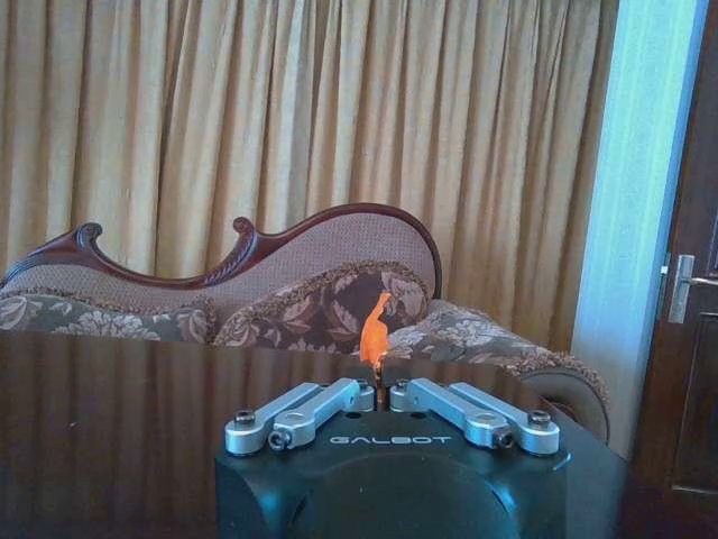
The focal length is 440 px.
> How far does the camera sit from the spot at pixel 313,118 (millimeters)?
2223 mm
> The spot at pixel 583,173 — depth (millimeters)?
2413 mm
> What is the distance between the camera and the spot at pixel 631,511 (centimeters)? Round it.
29 cm
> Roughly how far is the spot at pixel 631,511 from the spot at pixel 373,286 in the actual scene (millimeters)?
1209 mm
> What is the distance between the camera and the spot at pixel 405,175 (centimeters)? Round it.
232 cm
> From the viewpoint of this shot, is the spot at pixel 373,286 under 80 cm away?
nope
